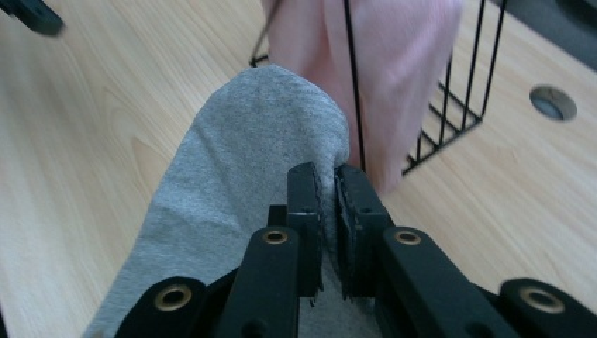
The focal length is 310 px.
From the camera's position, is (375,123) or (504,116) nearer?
(375,123)

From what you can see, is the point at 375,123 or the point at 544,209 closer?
the point at 375,123

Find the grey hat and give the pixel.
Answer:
(240, 175)

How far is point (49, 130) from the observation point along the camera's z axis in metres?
0.277

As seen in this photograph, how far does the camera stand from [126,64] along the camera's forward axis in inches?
12.58

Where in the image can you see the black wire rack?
(451, 90)

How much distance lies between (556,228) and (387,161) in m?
0.168

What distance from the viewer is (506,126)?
31.0 cm

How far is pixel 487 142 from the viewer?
29.9cm

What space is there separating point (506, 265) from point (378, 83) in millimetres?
187

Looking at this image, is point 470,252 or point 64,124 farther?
point 64,124

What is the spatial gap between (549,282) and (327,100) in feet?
0.819

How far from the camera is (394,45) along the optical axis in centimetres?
16.5

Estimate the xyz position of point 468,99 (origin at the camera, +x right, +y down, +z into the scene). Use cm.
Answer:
(15.5, -6.4, 27.8)

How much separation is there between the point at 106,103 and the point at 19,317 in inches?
7.33

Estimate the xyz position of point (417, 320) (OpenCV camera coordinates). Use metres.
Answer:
(0.020, 0.026, 0.052)

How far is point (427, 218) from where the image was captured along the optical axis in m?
0.259

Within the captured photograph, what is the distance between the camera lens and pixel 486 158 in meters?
0.290

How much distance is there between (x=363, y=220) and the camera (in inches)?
3.03
